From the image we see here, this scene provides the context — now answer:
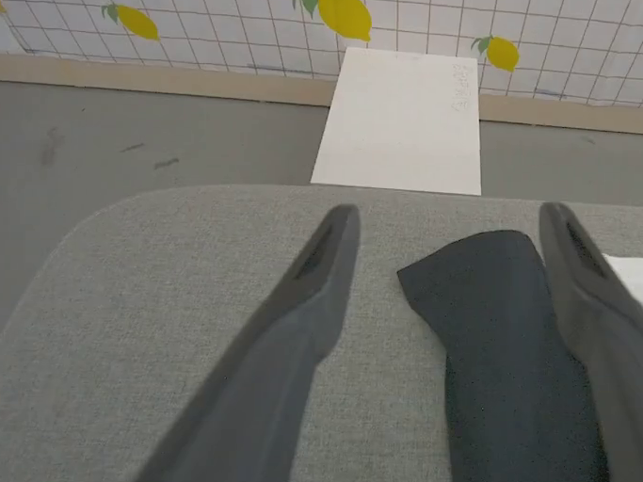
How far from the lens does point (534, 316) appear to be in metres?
0.236

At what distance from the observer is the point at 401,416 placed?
23.7cm

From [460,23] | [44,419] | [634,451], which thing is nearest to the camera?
[634,451]

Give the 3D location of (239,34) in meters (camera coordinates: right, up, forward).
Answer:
(-0.135, 0.342, 0.777)

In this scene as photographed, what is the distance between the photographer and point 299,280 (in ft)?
0.308

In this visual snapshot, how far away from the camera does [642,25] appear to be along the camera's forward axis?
1.925 feet

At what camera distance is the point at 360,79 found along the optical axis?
0.711 m

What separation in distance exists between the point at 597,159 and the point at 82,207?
87.4 centimetres

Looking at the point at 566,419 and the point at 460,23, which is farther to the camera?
the point at 460,23

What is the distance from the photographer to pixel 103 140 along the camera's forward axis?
2.943 feet

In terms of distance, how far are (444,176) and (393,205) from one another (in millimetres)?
306

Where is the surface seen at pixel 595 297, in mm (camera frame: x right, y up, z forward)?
(47, -10, 73)

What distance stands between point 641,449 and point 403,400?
0.195 metres

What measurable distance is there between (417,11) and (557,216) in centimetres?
67.7

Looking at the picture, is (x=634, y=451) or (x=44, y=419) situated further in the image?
(x=44, y=419)

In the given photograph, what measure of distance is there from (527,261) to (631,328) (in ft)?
0.661

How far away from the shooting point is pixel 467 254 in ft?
0.900

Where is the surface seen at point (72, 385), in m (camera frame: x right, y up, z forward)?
(-0.128, -0.075, 0.285)

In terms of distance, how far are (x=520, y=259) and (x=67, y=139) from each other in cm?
88.1

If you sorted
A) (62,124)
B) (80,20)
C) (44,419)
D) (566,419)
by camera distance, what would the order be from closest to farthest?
(566,419), (44,419), (80,20), (62,124)

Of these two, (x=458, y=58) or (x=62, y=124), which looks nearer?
(x=458, y=58)

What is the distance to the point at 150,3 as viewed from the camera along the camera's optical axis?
2.511ft

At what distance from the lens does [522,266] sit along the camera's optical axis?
9.98 inches
